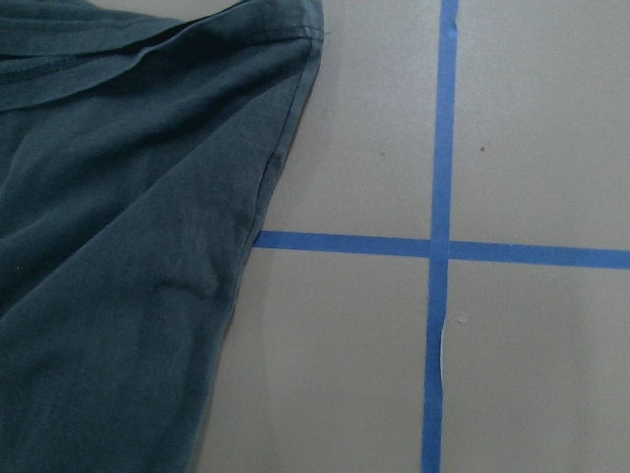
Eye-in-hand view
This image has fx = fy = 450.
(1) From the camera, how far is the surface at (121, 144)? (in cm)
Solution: Estimated at 26.6 cm.
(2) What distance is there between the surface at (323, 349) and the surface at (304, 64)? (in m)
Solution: The distance is about 0.162 m.
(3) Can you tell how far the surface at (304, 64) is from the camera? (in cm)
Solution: I'd say 26.5 cm.
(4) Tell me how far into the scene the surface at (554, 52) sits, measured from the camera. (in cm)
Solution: Looks like 25.7 cm.
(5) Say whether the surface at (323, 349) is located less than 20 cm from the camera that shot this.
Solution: no
